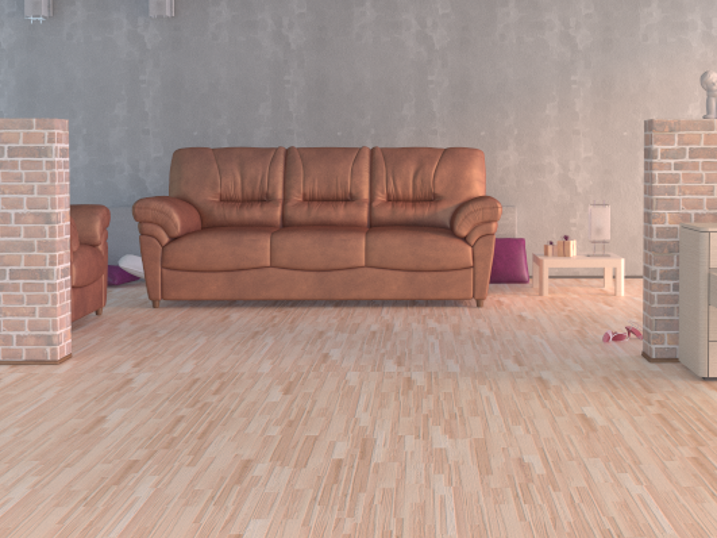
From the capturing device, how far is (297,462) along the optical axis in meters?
3.55

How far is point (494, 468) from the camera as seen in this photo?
345cm

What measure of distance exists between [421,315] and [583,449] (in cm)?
316

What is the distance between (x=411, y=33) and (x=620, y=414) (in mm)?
5088

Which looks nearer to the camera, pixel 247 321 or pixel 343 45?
pixel 247 321

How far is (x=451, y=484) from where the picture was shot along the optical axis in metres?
3.29

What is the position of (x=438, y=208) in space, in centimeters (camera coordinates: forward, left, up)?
(767, -51, 39)

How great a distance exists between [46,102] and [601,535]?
6.93m

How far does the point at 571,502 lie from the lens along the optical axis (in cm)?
310

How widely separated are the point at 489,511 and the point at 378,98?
6001 millimetres

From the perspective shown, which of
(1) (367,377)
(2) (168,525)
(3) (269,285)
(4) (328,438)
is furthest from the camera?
(3) (269,285)

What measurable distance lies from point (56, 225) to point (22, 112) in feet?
12.9

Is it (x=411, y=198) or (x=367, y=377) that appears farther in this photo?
(x=411, y=198)

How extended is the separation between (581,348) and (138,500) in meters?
2.88

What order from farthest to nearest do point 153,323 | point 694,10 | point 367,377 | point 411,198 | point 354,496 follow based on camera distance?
point 694,10, point 411,198, point 153,323, point 367,377, point 354,496

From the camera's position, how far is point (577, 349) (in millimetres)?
5536

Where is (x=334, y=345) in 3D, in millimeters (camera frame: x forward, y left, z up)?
(5738, 112, -360)

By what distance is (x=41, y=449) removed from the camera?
377cm

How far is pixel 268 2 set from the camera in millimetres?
8714

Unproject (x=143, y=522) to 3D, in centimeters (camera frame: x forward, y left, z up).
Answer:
(301, 52, -61)

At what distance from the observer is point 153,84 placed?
8812 millimetres

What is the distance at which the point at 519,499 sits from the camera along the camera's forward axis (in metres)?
3.13

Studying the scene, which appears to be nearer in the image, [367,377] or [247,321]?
[367,377]
